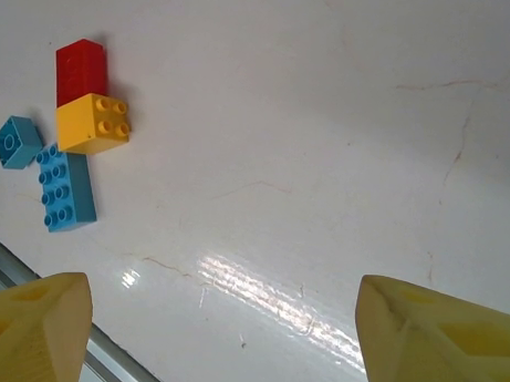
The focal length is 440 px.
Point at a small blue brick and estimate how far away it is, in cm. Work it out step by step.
Location: (69, 200)
Endpoints: (43, 190), (90, 183)
Size in the image = sqrt((90 - 43)^2 + (190 - 183)^2) = 48 px
Physical size ≈ 3.6 cm
Distance from the camera = focal length * physical size / size in the image = 440 * 3.6 / 48 = 33.0 cm
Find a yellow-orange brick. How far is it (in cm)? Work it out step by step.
Location: (93, 125)
Endpoints: (58, 126), (127, 122)
Size in the image = sqrt((127 - 58)^2 + (126 - 122)^2) = 69 px
Physical size ≈ 4.9 cm
Distance from the camera = focal length * physical size / size in the image = 440 * 4.9 / 69 = 31.2 cm
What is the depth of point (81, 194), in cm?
31.8
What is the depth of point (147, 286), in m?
0.289
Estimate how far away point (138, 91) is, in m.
0.313
